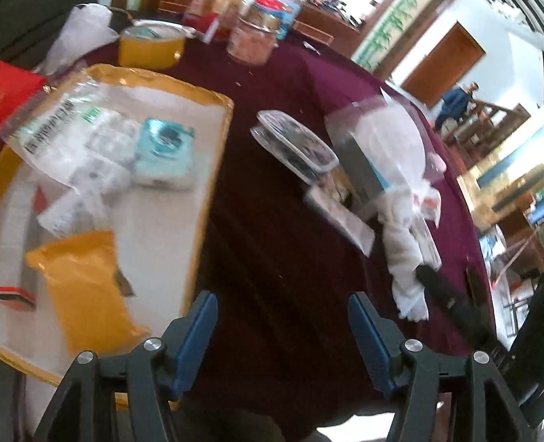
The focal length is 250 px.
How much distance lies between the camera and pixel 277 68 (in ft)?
1.426

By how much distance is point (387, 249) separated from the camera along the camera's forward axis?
0.874ft

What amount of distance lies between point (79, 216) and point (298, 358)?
19.7cm

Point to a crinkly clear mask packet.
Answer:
(64, 132)

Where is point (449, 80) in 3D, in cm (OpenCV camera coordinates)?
(326.1, -267.7, 321.4)

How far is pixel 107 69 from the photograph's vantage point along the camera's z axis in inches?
7.95

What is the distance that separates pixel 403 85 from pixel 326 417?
16.616ft

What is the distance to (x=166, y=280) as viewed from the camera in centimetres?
16.5

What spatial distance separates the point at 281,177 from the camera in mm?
275

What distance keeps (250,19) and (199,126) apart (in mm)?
259

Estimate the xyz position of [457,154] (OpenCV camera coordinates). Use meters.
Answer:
(2.416, -0.909, 2.519)

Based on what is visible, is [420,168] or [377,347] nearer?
[377,347]

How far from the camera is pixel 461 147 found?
2.621 metres

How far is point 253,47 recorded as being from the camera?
36.7 cm

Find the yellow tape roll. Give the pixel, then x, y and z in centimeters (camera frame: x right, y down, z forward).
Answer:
(151, 45), at (-17.6, -25.3, 26.2)

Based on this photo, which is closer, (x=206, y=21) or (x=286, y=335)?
(x=286, y=335)

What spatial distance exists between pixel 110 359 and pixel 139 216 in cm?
13.4

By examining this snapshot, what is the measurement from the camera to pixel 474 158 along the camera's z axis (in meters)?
2.422

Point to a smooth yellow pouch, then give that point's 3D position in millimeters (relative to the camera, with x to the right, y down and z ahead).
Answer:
(84,286), at (-108, 36, 109)

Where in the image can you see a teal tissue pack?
(165, 153)

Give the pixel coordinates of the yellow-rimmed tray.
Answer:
(216, 161)

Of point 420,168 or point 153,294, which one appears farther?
point 420,168
